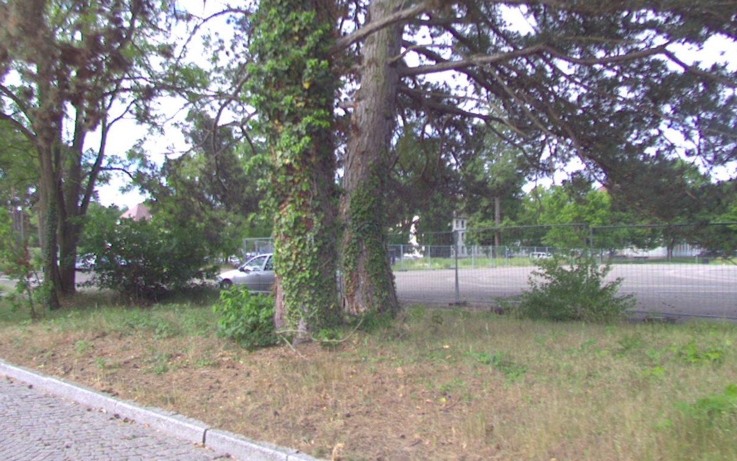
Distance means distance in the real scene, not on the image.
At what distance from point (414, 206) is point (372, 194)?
7.01 meters

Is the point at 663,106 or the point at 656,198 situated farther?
the point at 656,198

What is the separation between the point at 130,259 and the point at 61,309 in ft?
8.60

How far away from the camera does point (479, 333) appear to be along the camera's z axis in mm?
9198

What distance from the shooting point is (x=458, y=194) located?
53.6 feet

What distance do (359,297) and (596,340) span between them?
3425mm

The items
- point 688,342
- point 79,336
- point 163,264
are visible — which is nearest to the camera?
point 688,342

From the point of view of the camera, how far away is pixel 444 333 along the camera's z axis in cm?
860

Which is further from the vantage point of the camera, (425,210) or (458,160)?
(425,210)

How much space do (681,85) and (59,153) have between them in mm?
14003

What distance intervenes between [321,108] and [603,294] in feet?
23.1

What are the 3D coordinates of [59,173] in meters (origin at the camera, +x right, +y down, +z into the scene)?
(-7.06, -1.28, 13.54)

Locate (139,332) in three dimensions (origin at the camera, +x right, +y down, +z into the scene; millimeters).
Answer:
(-3648, 1580, 9455)

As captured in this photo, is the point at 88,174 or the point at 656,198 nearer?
the point at 656,198

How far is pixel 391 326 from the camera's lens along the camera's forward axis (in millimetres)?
7704

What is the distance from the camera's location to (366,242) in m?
9.36

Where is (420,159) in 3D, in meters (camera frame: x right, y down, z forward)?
(1.24, -1.67, 14.50)

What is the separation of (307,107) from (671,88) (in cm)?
589

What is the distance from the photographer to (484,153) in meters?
17.9

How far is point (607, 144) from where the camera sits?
1353 cm

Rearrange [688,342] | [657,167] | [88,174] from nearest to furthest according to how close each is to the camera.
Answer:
[688,342] < [657,167] < [88,174]

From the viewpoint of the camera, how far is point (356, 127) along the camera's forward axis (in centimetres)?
818

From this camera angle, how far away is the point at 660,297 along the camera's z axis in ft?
67.0
